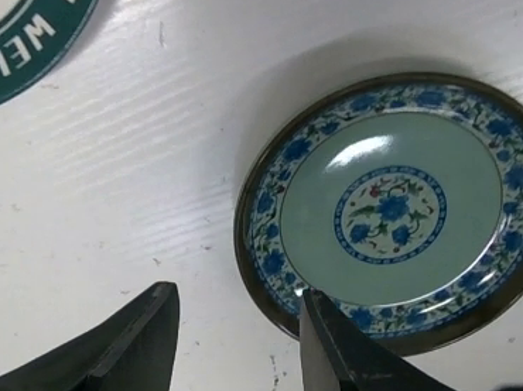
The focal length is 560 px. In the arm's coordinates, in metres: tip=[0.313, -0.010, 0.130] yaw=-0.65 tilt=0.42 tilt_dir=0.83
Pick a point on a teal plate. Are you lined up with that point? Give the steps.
Teal plate: pixel (399, 209)
Where the gripper would land: (235, 154)
Gap right in the image ≈ 0.077 m
Gap up in the image ≈ -0.025 m
Image right, in the arm's axes = (cos(yaw), sin(yaw)) = (cos(-0.65), sin(-0.65)) = (0.796, -0.605)
Image up, in the arm's axes = (-sin(yaw), cos(yaw)) = (0.605, 0.796)
Move = gap right × image right + gap up × image up = 0.077 × (0.796, -0.605) + (-0.025) × (0.605, 0.796) = (0.046, -0.066) m
Goal = tip + move = (0.313, -0.010) + (0.046, -0.066) = (0.359, -0.076) m
Distance to move = √(0.046² + (-0.066)²) = 0.080 m
Lined up (within 0.02 m)? 0.080 ≥ 0.02, so no
